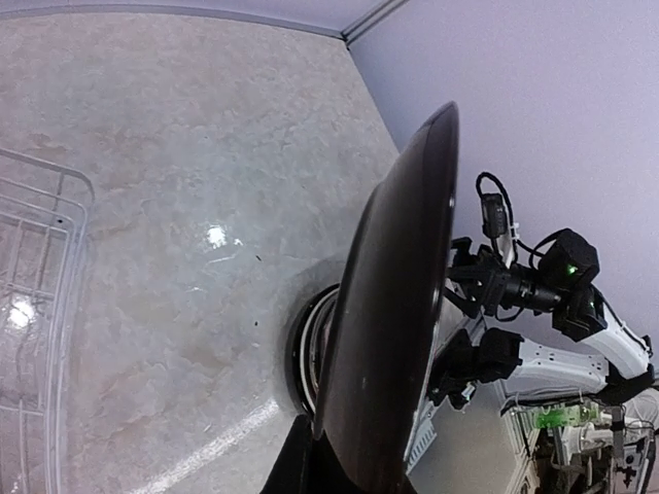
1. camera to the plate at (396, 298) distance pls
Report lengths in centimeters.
Depth: 7.0 centimeters.
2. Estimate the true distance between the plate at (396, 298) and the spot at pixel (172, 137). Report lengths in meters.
Best guess: 0.425 meters.
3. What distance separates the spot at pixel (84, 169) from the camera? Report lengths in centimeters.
Somewhere near 32.4 centimeters.
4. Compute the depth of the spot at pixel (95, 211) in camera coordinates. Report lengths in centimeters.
That's 32.4 centimeters.
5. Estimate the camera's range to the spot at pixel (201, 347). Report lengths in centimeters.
I'd say 36.9 centimeters.
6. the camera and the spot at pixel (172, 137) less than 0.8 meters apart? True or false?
True.
